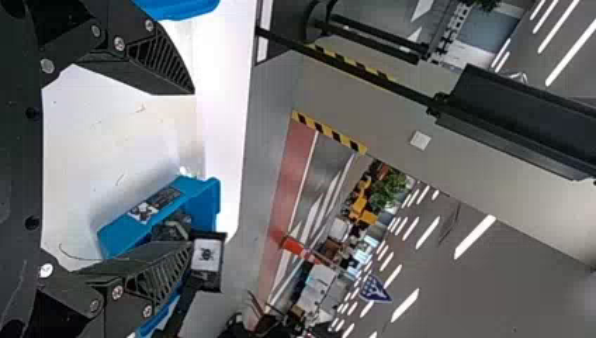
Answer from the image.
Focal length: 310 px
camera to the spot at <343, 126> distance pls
The spot at <343, 126> sits about 272.2 cm away.
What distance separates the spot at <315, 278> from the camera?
Maybe 828.6 cm.
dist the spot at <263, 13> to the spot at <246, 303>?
Roughly 473.9 cm.
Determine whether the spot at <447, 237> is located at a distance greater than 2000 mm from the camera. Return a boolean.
True
